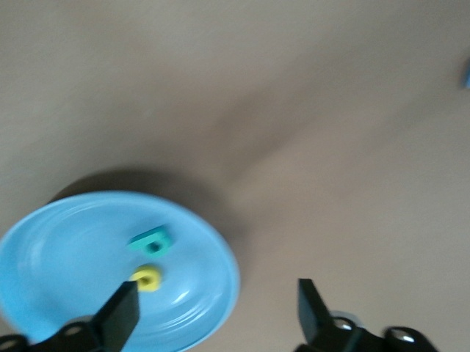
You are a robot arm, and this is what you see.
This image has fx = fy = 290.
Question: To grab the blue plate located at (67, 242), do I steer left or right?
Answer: Left.

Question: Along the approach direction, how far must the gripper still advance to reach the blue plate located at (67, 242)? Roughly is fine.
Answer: Around 7 cm.

